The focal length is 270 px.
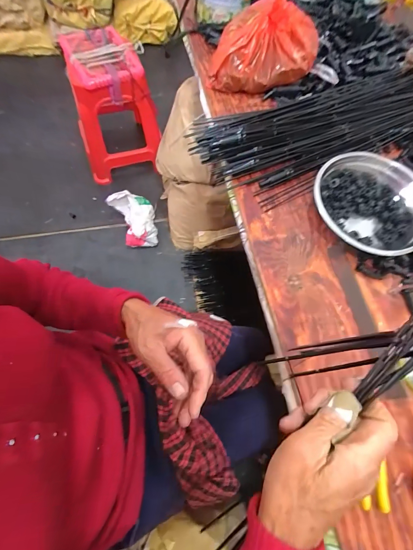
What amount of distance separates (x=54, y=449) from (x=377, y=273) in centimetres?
56.0

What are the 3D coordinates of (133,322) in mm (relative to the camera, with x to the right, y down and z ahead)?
(-84, 55, 317)

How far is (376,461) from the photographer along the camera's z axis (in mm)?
194

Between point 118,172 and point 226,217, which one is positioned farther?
point 118,172

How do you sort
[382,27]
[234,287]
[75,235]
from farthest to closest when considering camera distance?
[75,235] → [234,287] → [382,27]

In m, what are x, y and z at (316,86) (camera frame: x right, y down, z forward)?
(0.269, -0.463, 0.675)

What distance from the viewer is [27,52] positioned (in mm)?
1775

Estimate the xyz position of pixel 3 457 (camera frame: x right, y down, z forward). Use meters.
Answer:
(-0.156, 0.141, 0.211)

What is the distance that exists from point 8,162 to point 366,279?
1.792 m

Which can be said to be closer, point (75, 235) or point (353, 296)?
point (353, 296)

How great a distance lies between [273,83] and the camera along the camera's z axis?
0.676 meters

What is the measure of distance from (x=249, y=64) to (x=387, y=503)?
0.879 metres

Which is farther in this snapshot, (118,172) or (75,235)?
(118,172)

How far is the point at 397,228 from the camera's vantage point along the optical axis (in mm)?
541

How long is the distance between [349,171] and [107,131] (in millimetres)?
1551

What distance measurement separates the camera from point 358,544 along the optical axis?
357 mm

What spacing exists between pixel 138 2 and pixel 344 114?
201.2 centimetres

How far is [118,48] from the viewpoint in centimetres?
114.2

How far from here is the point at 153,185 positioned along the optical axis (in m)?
1.518

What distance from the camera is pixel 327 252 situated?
1.747 ft

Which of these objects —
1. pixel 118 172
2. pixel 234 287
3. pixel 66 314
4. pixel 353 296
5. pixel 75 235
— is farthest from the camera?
pixel 118 172

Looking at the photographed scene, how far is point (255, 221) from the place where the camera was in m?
0.550

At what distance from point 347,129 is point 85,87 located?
100.8cm
